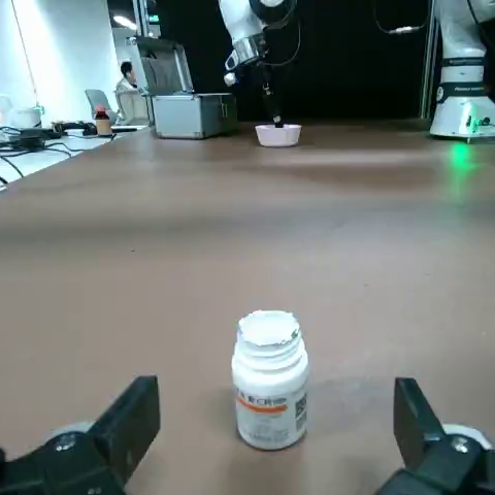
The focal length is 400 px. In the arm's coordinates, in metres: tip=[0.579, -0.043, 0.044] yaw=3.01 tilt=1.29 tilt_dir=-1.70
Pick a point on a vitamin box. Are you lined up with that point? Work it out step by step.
Vitamin box: at (269, 382)
Spot straight below the gripper: (284, 461)
Offset right in the picture ≈ -0.004 m
Offset up in the picture ≈ 0.007 m
Picture right, in the arm's axes = (cos(yaw), sin(yaw)) = (cos(3.01), sin(3.01)) = (-0.991, 0.131)
Picture up, in the arm's axes = (-sin(yaw), cos(yaw)) = (-0.131, -0.991)
Move = offset right * picture right + offset up * picture up = -0.004 * (-0.991, 0.131) + 0.007 * (-0.131, -0.991) = (0.003, -0.007) m
Target = tip + move = (0.579, -0.043) + (0.003, -0.007) = (0.582, -0.050) m
Distance to move = sqrt(0.003^2 + (-0.007)^2) = 0.008 m
Lined up (within 0.02 m)? 0.008 < 0.02, so yes
